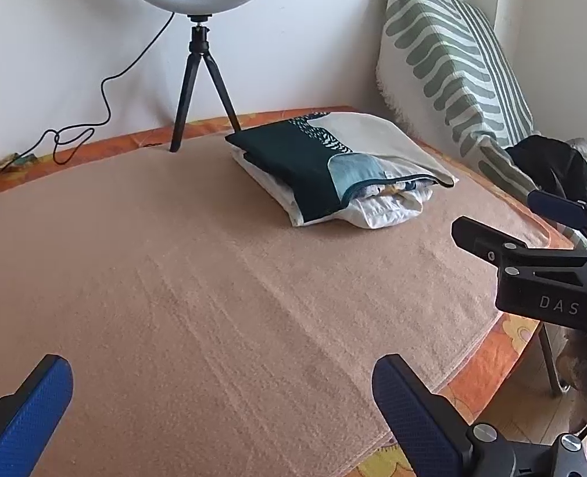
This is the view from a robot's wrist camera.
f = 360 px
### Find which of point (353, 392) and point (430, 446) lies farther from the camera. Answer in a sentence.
Between point (353, 392) and point (430, 446), the greater distance from the camera belongs to point (353, 392).

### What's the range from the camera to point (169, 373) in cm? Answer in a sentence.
The distance between the camera and point (169, 373) comes out to 23.4 centimeters.

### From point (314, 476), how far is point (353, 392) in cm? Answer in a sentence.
The distance of point (314, 476) from point (353, 392) is about 7.2 centimeters.

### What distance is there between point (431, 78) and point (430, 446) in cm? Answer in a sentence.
Measured point to point, point (431, 78) and point (430, 446) are 87.6 centimeters apart.

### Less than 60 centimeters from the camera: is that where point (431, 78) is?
no

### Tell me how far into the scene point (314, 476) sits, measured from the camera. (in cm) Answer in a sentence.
Looking through the camera, point (314, 476) is about 19.3 centimeters away.

